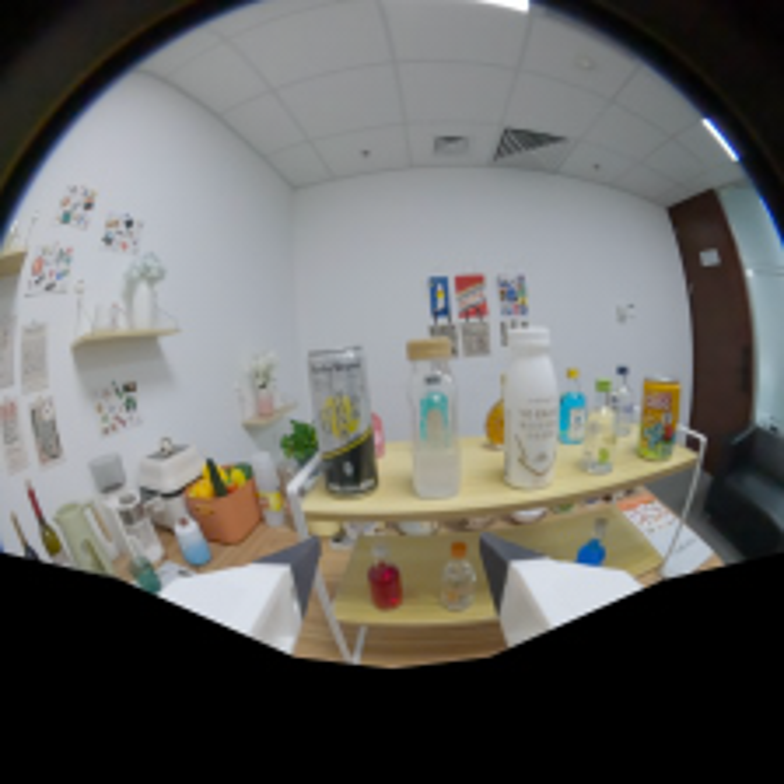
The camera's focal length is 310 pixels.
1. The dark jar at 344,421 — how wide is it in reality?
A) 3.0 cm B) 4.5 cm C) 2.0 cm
B
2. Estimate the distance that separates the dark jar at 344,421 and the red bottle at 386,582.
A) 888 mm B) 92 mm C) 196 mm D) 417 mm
C
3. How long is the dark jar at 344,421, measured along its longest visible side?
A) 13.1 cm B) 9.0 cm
A
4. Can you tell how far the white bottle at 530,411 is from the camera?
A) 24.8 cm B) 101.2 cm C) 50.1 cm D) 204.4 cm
A
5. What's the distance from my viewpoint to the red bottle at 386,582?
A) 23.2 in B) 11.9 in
B
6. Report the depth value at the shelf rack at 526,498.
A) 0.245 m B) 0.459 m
A
